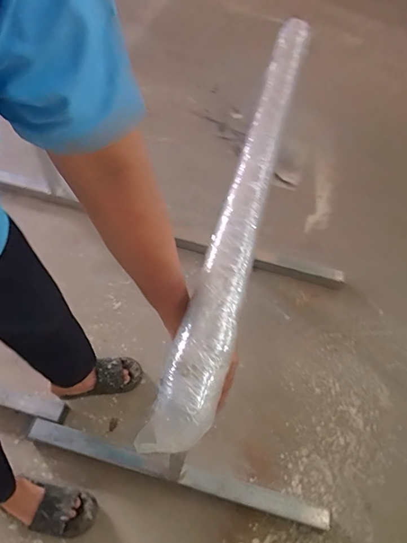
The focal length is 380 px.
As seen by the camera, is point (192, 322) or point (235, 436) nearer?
point (192, 322)

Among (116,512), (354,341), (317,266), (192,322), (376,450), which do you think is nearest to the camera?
(192,322)

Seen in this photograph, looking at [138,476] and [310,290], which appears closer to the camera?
[138,476]

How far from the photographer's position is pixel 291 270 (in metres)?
1.340

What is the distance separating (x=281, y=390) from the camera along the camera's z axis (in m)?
1.126

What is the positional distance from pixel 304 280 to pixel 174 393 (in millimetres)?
1062

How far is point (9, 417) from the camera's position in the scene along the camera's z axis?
1.023 metres

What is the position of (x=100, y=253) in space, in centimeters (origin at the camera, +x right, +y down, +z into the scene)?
(-36.7, -6.5, 135.1)

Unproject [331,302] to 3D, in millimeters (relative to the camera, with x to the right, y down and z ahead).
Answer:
(432, 105, 1277)

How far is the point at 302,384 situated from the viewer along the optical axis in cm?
113.7

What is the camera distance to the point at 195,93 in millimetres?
2044

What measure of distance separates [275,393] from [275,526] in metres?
0.327

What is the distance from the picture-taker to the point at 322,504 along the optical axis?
958 millimetres

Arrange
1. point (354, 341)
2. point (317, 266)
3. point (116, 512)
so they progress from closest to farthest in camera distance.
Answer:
point (116, 512) < point (354, 341) < point (317, 266)

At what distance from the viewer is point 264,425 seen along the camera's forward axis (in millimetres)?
1066

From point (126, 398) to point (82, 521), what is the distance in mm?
305

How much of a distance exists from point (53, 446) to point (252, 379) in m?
0.580

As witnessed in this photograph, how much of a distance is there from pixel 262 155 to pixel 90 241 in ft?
3.218

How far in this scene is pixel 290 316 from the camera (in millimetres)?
1262

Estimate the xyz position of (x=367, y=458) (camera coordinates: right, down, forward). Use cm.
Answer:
(44.0, 50.2, 101.9)

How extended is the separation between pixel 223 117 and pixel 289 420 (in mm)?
1416

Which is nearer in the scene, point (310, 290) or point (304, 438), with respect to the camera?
point (304, 438)

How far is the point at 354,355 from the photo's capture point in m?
1.175
